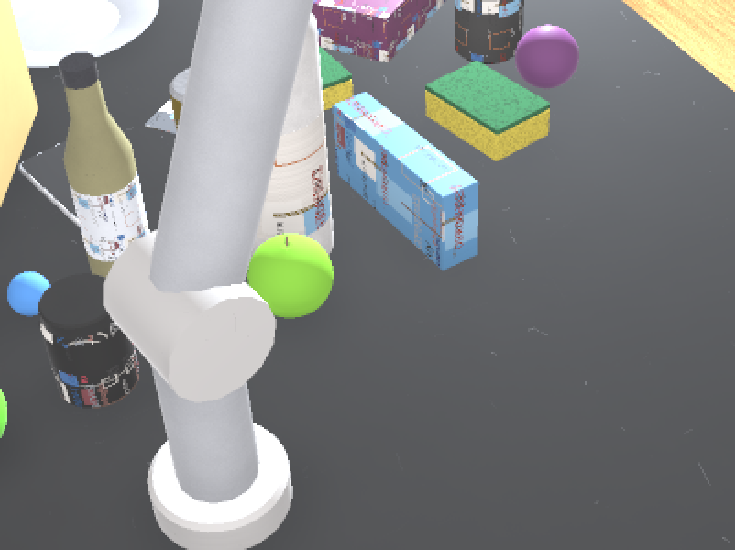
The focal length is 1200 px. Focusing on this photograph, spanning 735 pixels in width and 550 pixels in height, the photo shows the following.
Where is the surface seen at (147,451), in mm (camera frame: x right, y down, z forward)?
(-175, 141, 951)

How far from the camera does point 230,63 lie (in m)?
0.67

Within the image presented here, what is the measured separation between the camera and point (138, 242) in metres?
0.78

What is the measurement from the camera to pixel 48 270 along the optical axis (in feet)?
3.67

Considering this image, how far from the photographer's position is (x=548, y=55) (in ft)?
4.13

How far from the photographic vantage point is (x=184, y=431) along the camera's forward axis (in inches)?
32.26

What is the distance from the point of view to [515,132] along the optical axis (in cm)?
120.7

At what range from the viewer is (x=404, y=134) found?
3.646 ft

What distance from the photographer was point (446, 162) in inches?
42.41

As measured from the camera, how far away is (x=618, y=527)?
2.909 feet
